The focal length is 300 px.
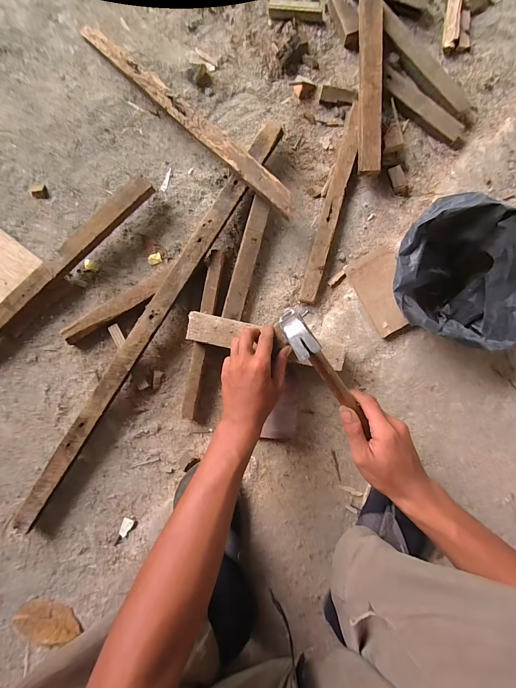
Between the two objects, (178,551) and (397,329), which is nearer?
(178,551)

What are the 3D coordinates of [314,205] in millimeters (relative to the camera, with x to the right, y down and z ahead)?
(97, -237, 520)

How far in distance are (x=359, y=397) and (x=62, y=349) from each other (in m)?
0.485

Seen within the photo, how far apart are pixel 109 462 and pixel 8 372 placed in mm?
235

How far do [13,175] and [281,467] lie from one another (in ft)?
2.247

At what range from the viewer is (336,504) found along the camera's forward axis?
1.636 ft

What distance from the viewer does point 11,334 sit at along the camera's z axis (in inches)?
20.49

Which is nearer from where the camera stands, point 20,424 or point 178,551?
point 178,551

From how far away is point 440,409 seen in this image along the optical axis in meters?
0.492

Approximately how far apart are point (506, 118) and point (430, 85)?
0.134m

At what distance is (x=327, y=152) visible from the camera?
1.702 feet

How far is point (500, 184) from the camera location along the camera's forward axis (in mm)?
487

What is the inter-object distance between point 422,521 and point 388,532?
13.4cm

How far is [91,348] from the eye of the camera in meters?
0.522

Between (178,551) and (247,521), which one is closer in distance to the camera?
(178,551)

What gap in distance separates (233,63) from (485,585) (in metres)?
0.753

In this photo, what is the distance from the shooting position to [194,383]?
19.64 inches

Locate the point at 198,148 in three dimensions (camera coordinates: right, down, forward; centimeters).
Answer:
(-10.2, -33.7, 52.4)

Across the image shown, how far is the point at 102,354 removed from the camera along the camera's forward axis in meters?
0.522

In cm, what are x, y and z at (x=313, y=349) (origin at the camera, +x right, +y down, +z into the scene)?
(5.7, 0.6, 31.6)

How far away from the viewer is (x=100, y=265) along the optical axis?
526 millimetres
